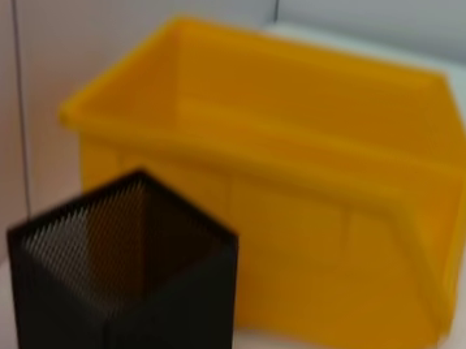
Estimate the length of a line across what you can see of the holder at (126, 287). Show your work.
True size ≈ 9.4 cm
Edges: (11, 271), (236, 271)
Size in pixels = 236 - 11 = 225 px
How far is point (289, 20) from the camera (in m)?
0.850
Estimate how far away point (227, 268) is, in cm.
34.8
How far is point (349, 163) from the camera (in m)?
0.524
